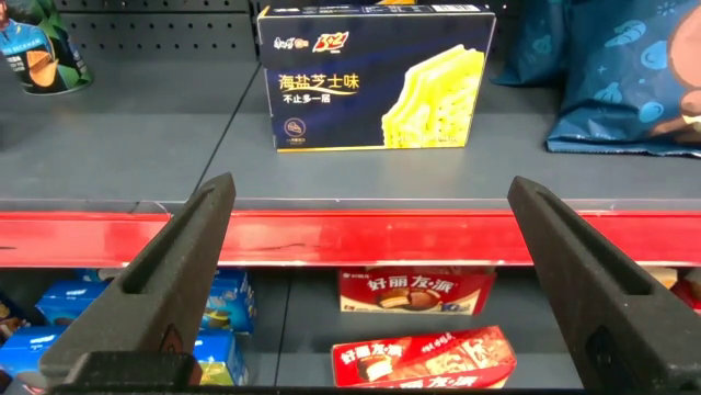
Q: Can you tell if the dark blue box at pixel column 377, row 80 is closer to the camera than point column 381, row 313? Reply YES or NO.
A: YES.
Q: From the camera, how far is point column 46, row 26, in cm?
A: 36.6 cm.
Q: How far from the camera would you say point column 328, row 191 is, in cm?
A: 26.5 cm.
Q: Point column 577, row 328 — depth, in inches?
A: 3.5 in.
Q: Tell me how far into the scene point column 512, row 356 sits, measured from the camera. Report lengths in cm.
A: 50.3 cm.
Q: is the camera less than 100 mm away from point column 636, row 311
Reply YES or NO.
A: YES.
